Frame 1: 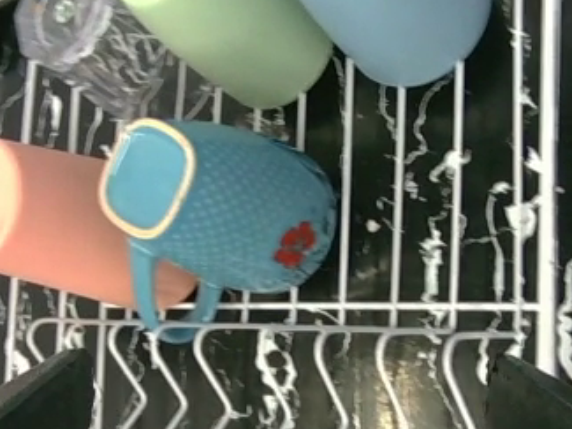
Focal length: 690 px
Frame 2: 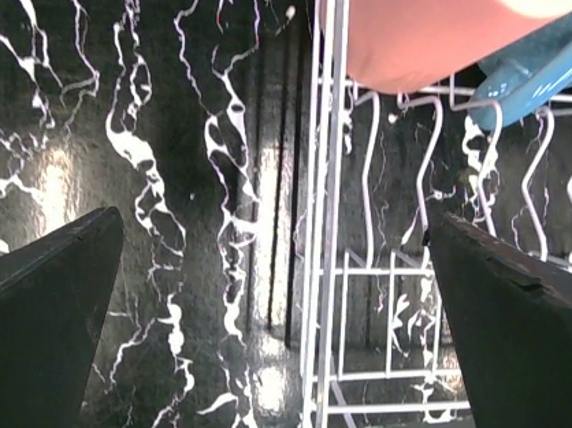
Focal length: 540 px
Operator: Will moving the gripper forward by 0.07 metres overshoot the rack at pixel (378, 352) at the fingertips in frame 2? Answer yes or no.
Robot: Yes
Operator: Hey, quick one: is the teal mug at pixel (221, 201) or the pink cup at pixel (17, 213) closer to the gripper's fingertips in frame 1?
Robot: teal mug
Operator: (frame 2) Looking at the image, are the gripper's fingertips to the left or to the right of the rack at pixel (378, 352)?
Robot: left
